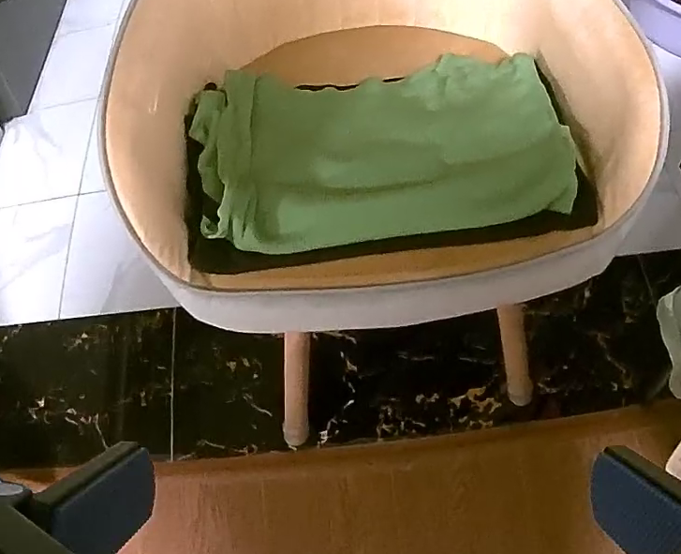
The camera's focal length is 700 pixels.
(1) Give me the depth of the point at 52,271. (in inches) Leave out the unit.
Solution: 48.5
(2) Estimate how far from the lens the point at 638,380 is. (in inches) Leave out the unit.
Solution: 41.0
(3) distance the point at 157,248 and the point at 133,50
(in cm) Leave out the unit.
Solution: 20.2
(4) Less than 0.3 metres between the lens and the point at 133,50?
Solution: no
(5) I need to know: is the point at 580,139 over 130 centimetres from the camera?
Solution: no
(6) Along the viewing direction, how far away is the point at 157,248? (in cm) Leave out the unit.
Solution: 63.6
